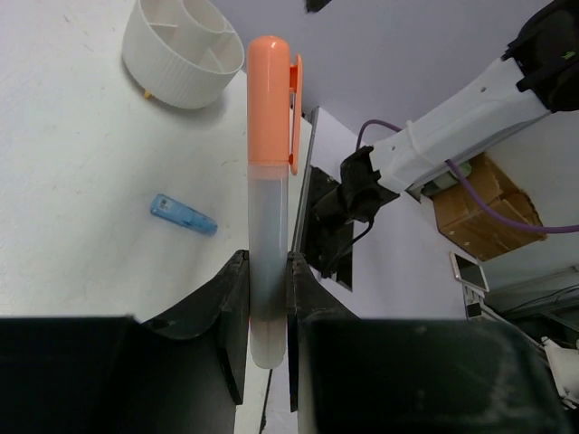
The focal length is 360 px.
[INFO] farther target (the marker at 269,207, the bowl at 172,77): the bowl
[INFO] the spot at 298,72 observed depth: 4.8 in
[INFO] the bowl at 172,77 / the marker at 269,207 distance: 15.3 in
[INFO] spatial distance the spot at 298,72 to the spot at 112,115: 15.4 in
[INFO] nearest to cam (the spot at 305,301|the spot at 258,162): the spot at 305,301
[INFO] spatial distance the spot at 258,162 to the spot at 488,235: 35.8 in
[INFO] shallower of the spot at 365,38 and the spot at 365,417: the spot at 365,417
